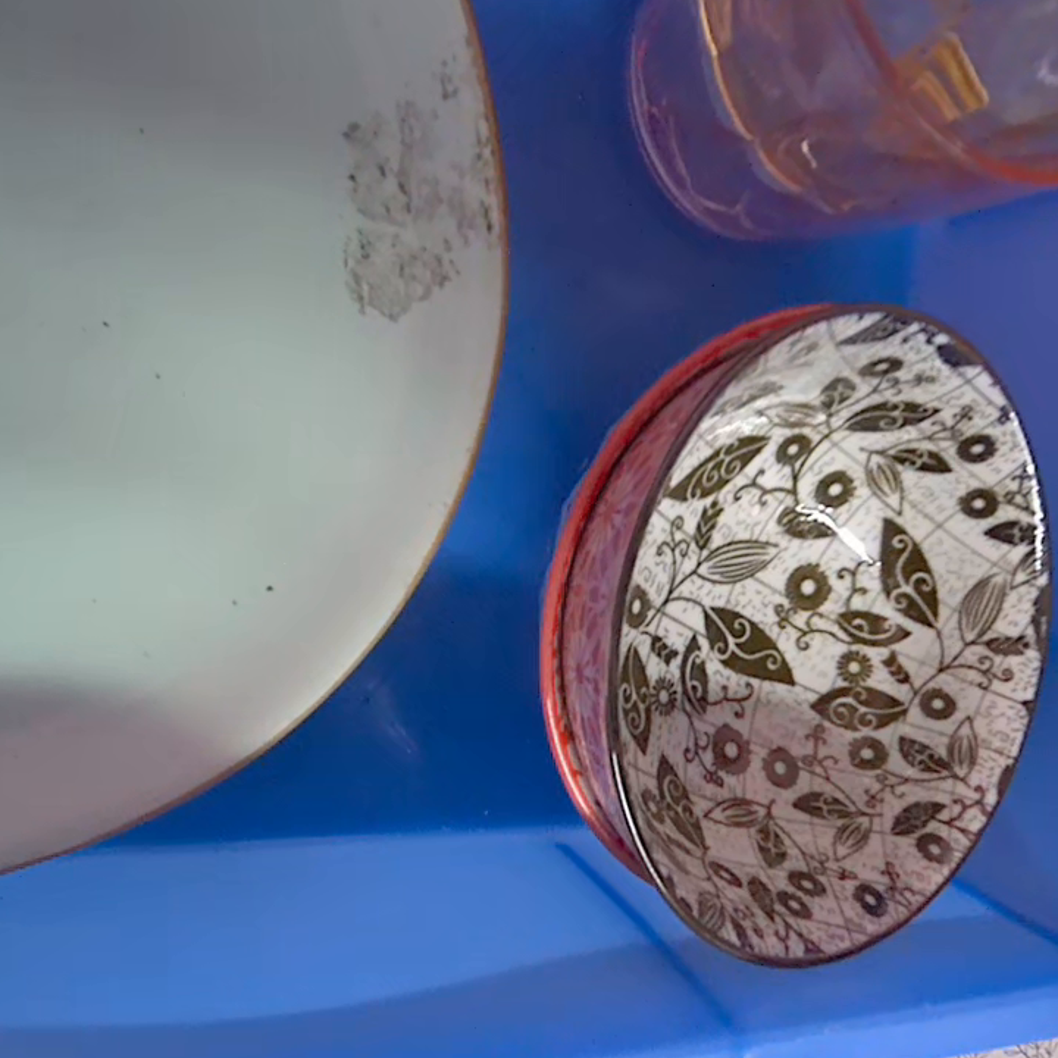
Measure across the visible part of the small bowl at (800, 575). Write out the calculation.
True size ≈ 11.4 cm
Edge pixels: (795, 310), (795, 964)
Size in the image = 964 − 310 = 654 px
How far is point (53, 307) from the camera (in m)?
0.164
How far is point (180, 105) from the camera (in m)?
0.164
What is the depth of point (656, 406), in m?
0.177
